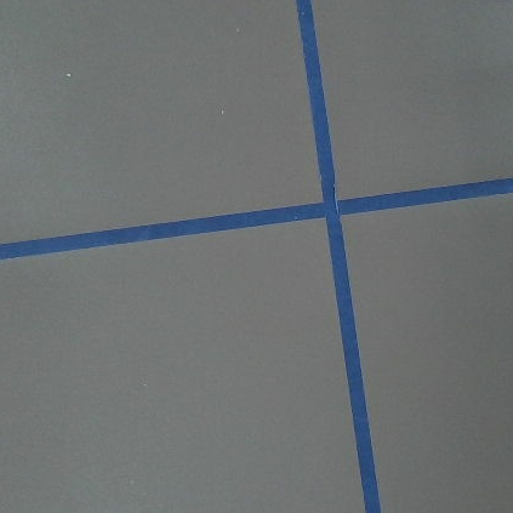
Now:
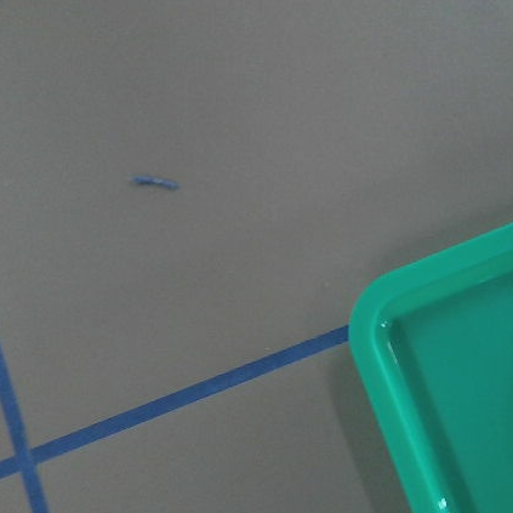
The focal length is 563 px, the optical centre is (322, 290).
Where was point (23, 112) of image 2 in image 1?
out of view
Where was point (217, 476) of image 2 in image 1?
[499, 263]
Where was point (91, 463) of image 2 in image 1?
[390, 226]
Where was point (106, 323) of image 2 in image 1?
[428, 105]
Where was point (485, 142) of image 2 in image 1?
out of view
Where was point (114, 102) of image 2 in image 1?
out of view
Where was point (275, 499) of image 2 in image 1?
out of view
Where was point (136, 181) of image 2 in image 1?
out of view
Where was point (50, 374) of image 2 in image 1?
[368, 138]
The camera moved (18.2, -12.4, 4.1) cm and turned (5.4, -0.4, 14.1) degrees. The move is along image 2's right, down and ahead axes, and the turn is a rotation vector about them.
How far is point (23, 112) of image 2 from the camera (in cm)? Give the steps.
Match in image 1: out of view, so can't triangulate
Depth ≈ 37.0 cm
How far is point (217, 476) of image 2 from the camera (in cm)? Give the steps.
Match in image 1: (499, 263)
Lens distortion: small
Without the rotation = (499, 263) rotated by (-5.4, 0.4, -14.1) degrees = (497, 273)
Disparity in x = 497 − 217 = 280 px
Pixels from centre = 497 − 322 = 175 px
Depth = (focal length × move right − pixels from centre × move ahead) / disparity = (563 × 18.2 − 175 × 4.1) / 280 = (10246.6 − 717.5) / 280 = 9529.1 / 280 = 34.0 cm
